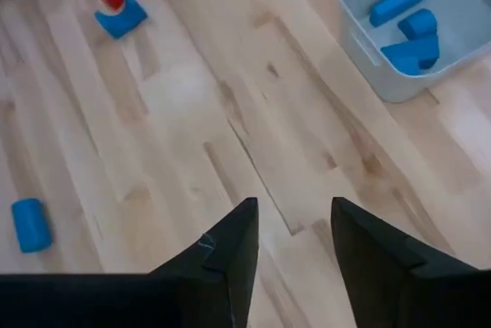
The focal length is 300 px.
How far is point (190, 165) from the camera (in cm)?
37.5
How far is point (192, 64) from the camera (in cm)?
40.9
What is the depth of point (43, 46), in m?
0.451
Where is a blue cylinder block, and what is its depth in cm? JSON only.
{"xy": [32, 224], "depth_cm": 35.7}
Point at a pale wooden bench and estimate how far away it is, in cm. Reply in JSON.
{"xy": [212, 137], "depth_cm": 38.0}
